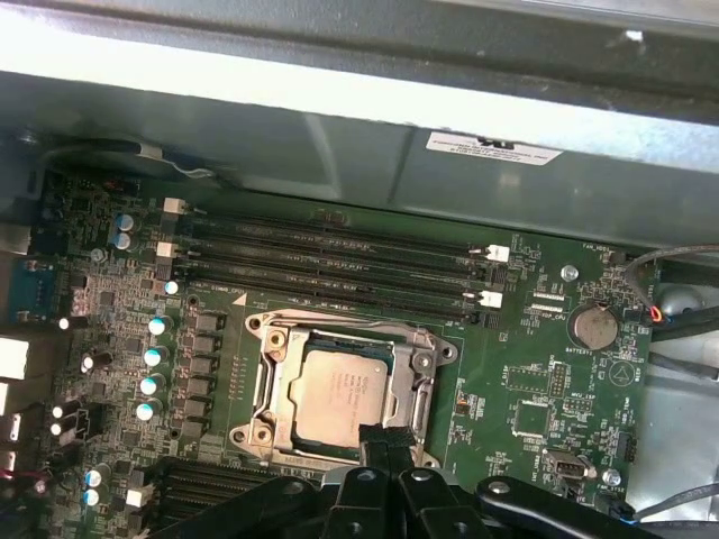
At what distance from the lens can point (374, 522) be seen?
8.9cm

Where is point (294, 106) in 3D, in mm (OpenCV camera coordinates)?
(-10, -26, 69)

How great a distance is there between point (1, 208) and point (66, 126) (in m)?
0.05

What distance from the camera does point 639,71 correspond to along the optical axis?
0.215 feet

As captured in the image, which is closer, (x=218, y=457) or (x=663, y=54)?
(x=663, y=54)

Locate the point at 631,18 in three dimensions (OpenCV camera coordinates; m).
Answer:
(0.040, -0.038, 0.065)

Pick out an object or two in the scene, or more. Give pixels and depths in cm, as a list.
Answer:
- round coin battery (592, 326): 21.0 cm
- cpu (339, 391): 21.1 cm

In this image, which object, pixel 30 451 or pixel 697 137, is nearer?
pixel 697 137

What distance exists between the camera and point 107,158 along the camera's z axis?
19.0 cm

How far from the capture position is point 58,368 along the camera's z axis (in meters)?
0.22

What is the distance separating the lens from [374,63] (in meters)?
0.07

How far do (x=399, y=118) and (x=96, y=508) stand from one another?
252 millimetres

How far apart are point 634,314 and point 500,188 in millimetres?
119

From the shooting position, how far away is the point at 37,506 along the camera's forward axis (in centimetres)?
22.3

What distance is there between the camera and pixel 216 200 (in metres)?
0.22

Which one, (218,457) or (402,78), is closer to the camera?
(402,78)

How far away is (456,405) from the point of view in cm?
21.8

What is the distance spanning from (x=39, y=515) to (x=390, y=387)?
0.624ft
